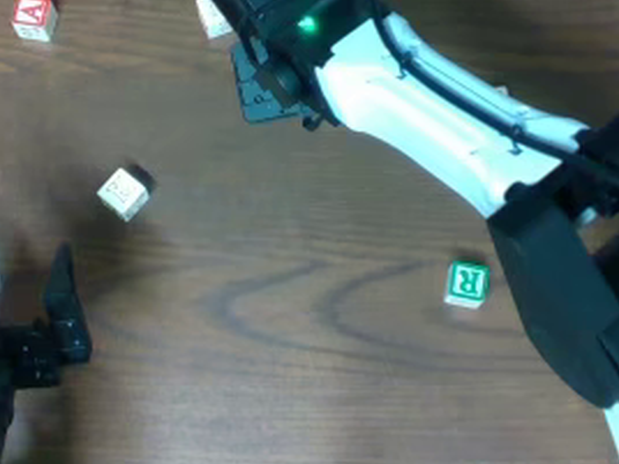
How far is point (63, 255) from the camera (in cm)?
76.7
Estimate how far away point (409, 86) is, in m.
0.589
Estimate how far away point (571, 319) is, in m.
0.497
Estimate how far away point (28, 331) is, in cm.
69.8
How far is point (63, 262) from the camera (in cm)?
75.8
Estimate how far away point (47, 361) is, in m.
0.720
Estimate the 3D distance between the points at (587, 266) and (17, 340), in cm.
39.2
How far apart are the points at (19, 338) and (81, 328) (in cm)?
4.6
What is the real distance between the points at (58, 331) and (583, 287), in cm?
38.7
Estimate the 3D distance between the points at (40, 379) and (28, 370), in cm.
1.3
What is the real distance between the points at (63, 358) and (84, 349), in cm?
2.0
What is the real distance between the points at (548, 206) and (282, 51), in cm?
22.4
